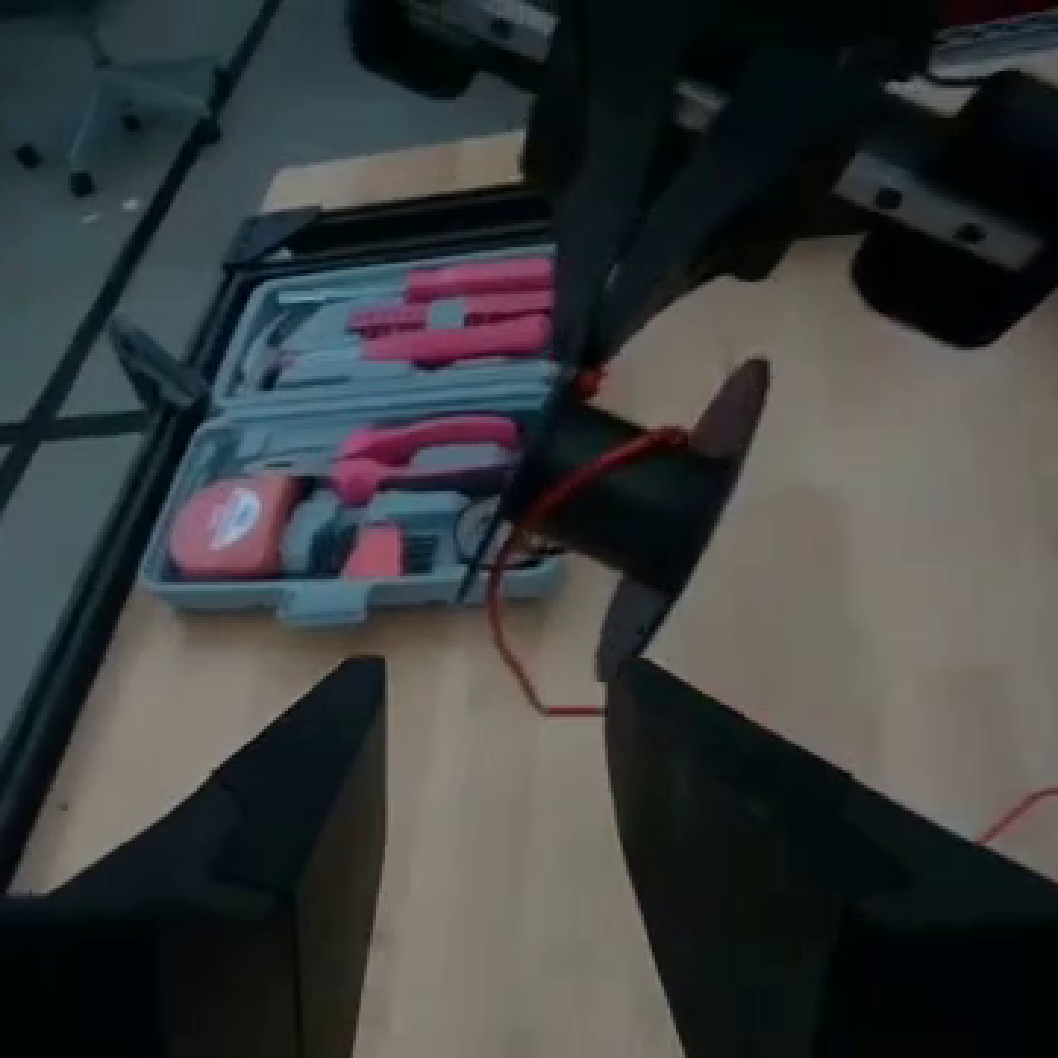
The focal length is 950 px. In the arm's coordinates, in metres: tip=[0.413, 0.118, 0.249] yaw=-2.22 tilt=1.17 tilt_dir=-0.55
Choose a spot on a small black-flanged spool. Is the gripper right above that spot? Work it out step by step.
Small black-flanged spool: pixel (639, 515)
Going straight down, the gripper lands: below the picture
Offset right in the picture ≈ 0.023 m
Offset up in the picture ≈ 0.063 m
Picture right, in the arm's axes = (cos(yaw), sin(yaw)) = (cos(-2.22), sin(-2.22)) = (-0.605, -0.797)
Picture up, in the arm's axes = (-sin(yaw), cos(yaw)) = (0.797, -0.605)
Move = offset right × picture right + offset up × picture up = 0.023 × (-0.605, -0.797) + 0.063 × (0.797, -0.605) = (0.036, -0.056) m
Target = tip + move = (0.413, 0.118) + (0.036, -0.056) = (0.449, 0.062) m
Distance to move = √(0.036² + (-0.056)²) = 0.067 m
Lined up (within 0.02 m)? 0.067 ≥ 0.02, so no
